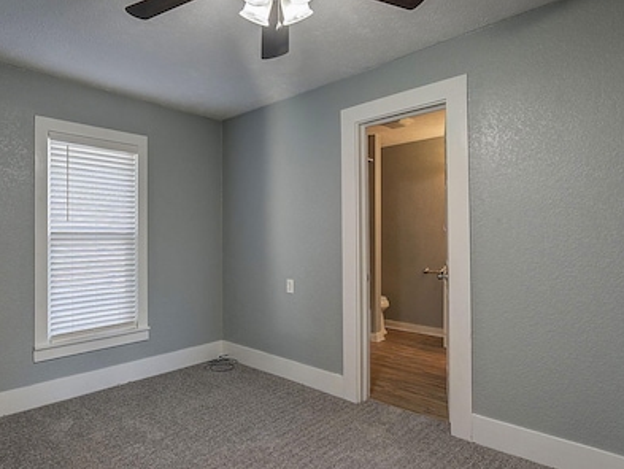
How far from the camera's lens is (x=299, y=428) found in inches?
106

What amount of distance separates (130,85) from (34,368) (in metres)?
2.22

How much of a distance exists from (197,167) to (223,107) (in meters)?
0.62

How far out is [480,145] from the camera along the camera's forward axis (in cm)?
267

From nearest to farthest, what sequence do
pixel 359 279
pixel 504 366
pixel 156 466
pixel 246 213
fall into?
pixel 156 466 < pixel 504 366 < pixel 359 279 < pixel 246 213

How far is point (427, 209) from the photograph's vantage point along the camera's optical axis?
5761 mm

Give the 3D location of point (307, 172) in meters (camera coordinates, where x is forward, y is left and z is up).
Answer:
(3.50, 0.06, 0.50)

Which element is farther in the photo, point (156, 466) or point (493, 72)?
point (493, 72)

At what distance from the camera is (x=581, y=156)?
7.75 feet

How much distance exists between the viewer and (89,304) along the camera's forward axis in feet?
10.3

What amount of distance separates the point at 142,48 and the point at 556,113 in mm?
2375

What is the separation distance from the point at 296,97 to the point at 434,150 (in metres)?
2.69

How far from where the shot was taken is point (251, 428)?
266 centimetres

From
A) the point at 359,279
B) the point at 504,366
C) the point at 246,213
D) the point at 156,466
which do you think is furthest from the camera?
the point at 246,213

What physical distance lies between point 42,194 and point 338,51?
228cm

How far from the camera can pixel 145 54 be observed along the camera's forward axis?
262cm

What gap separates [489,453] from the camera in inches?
99.8

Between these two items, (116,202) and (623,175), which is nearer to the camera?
(623,175)

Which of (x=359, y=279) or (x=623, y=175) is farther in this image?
(x=359, y=279)

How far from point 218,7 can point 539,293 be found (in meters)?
2.26

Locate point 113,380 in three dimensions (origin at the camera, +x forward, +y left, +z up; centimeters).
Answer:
(323, 161, -118)

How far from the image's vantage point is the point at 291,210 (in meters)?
3.61

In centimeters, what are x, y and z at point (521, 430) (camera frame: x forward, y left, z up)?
(252, -111, -107)
